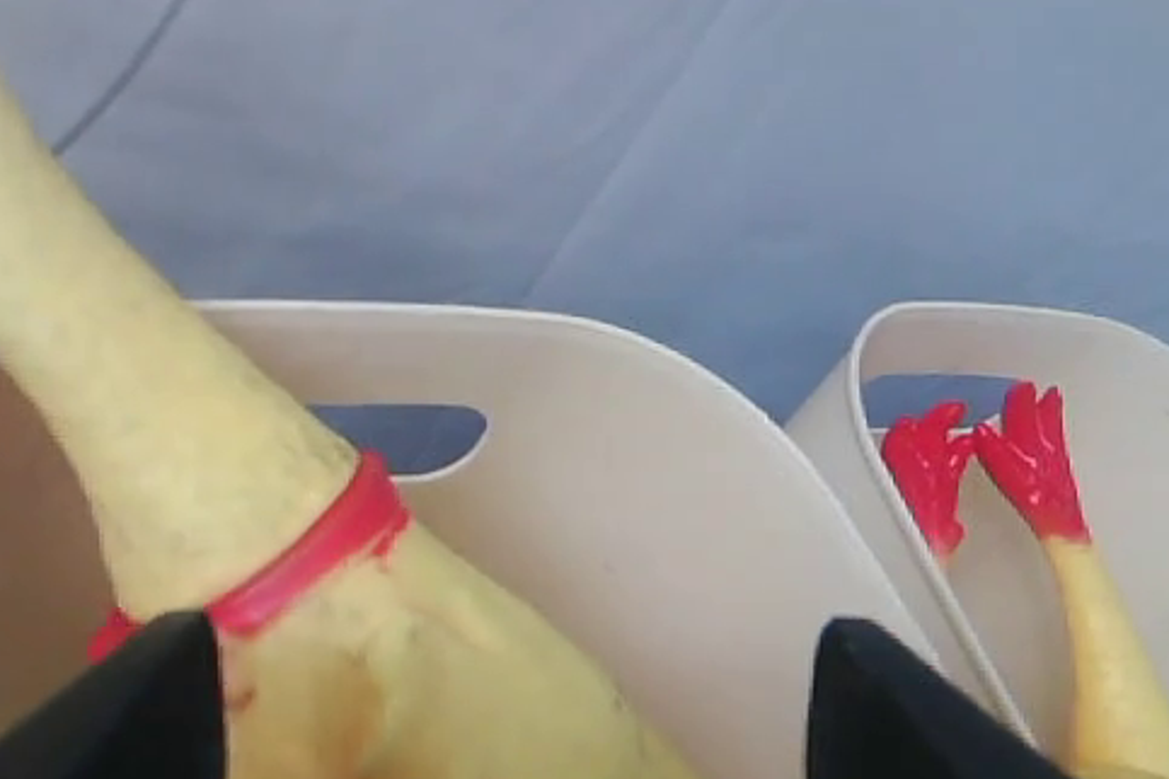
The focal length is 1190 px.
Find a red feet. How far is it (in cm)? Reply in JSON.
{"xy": [1027, 458], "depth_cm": 33.3}
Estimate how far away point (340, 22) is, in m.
0.366
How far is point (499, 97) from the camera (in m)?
0.408
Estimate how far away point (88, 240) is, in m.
0.171
